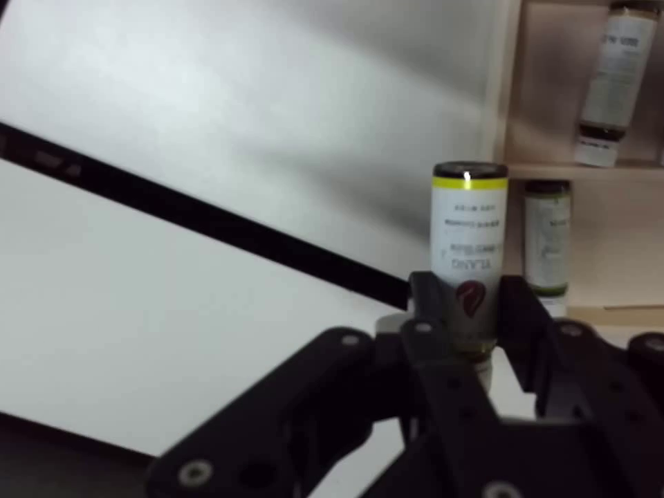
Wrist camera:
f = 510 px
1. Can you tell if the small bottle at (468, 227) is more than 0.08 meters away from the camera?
Yes.
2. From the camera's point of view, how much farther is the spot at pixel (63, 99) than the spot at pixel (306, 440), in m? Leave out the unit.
0.177
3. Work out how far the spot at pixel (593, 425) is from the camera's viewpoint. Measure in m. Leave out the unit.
0.086
